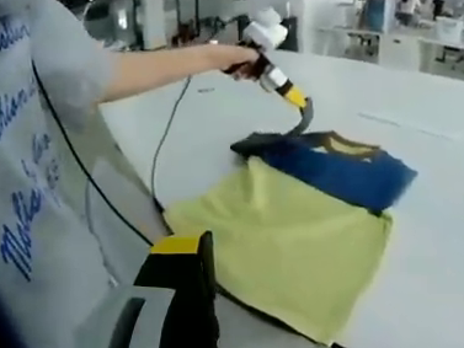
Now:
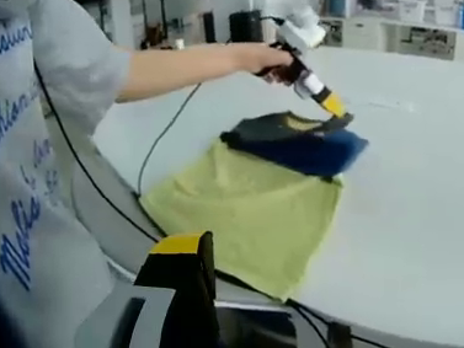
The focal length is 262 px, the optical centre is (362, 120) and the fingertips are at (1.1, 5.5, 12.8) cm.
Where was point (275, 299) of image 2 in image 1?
[319, 344]
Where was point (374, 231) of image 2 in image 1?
[425, 273]
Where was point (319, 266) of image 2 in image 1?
[367, 308]
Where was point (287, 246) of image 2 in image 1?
[332, 286]
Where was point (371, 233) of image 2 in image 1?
[421, 274]
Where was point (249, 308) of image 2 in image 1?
out of view
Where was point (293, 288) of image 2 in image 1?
[339, 332]
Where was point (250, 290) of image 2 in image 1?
[293, 334]
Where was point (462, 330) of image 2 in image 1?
out of view
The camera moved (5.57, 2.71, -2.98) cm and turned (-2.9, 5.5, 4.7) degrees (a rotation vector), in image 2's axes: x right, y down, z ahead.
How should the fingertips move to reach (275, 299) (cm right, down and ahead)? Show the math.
Same point in image 1: (319, 344)
Lens distortion: too large to triangulate
Depth ≈ 24.7 cm
Right of the camera ≈ -10.5 cm
Down from the camera ≈ 21.5 cm
Offset = (right, down, depth) − fingertips = (-10.5, 21.5, 24.7) − (1.1, 5.5, 12.8) = (-11.6, 16.0, 11.9) cm
Is that point where the fingertips would close? no
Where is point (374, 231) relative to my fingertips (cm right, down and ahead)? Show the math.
Same point in image 1: (425, 273)
Lens distortion: too large to triangulate
Depth ≈ 36.2 cm
Right of the camera ≈ 1.8 cm
Down from the camera ≈ 16.5 cm
Offset = (right, down, depth) − fingertips = (1.8, 16.5, 36.2) − (1.1, 5.5, 12.8) = (0.7, 11.0, 23.4) cm
Is that point where the fingertips would close? no
